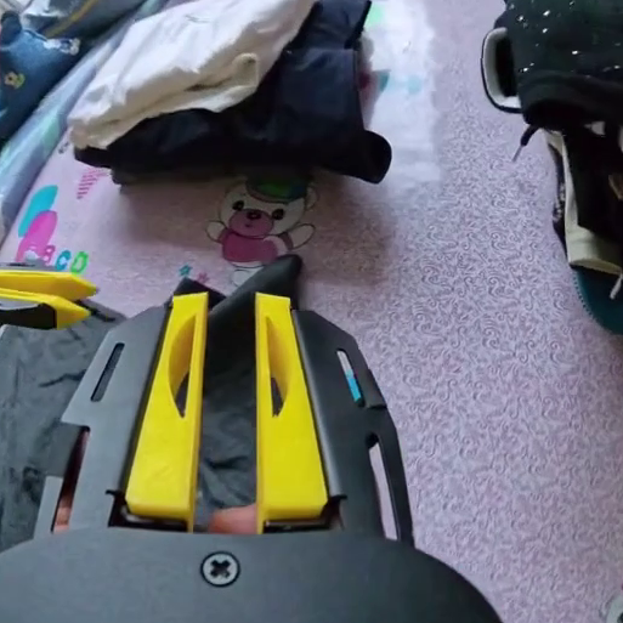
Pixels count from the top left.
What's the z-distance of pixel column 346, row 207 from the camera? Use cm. 30 centimeters
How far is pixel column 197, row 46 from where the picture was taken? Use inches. 10 inches
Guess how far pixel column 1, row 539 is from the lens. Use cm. 27 centimeters
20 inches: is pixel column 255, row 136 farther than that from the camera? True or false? false
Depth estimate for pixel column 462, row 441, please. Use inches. 9 inches
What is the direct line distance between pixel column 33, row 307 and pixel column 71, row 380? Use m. 0.19 meters
